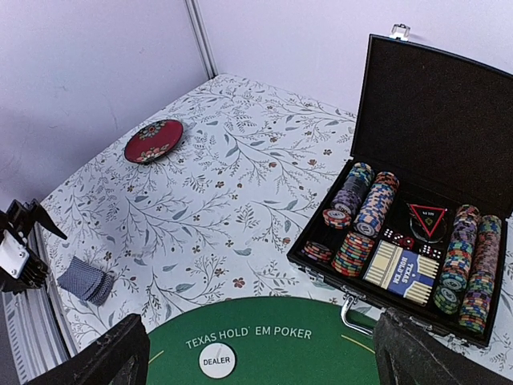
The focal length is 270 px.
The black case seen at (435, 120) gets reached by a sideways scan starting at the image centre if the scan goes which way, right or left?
Right.
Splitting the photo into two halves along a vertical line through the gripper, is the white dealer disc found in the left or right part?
Left.
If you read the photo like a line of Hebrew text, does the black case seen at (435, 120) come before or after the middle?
Before.
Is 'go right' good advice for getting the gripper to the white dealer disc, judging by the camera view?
No.
